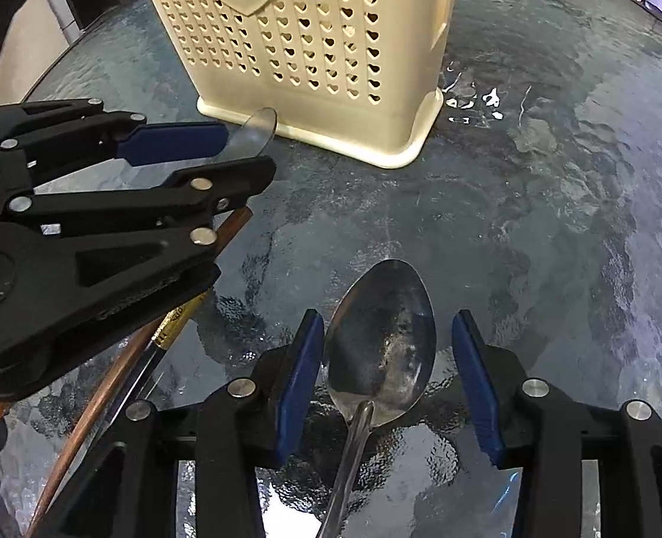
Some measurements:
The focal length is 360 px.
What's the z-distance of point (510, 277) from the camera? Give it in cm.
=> About 13.1 centimeters.
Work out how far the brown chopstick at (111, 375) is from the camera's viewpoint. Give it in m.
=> About 0.131 meters.
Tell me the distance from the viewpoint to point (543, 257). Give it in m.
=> About 0.132 meters.
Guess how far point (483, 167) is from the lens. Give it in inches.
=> About 6.0 inches.
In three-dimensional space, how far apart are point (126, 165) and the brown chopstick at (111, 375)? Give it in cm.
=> About 12.0 centimeters.
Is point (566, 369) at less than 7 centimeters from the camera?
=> No.
